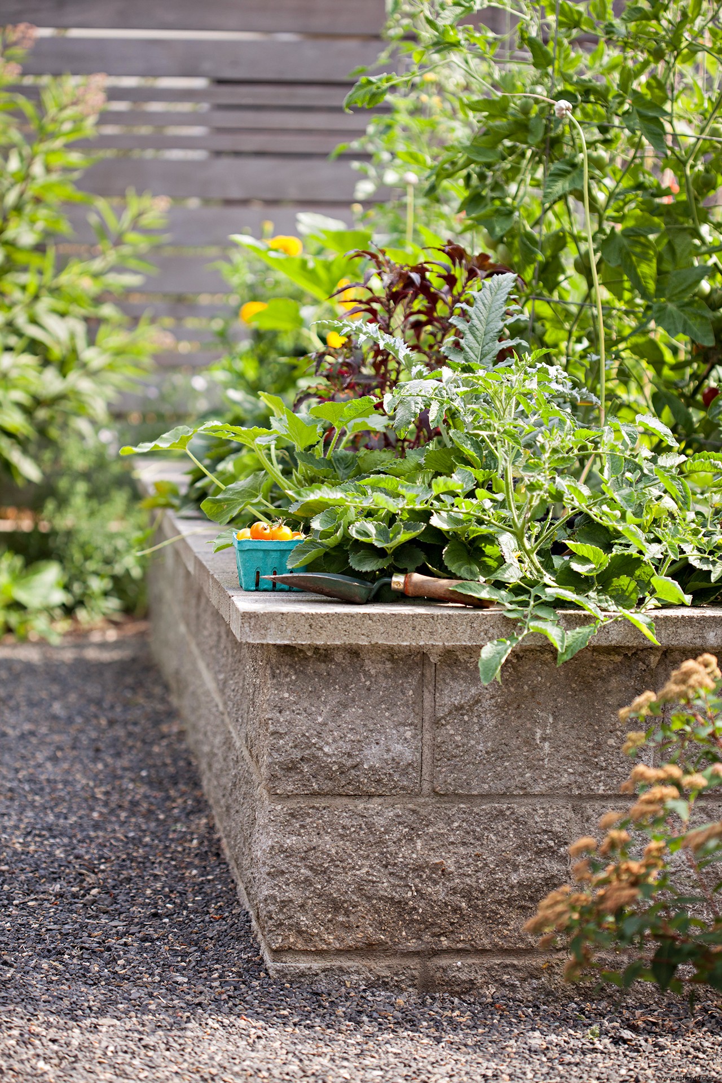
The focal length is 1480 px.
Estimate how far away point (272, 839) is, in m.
2.052
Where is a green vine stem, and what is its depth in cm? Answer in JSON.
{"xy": [566, 114], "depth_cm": 218.7}
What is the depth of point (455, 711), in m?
2.054
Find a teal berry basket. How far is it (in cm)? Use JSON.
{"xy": [263, 562], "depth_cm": 214.1}
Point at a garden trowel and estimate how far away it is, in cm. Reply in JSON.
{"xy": [371, 589], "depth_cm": 206.6}
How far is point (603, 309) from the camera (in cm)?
257.4
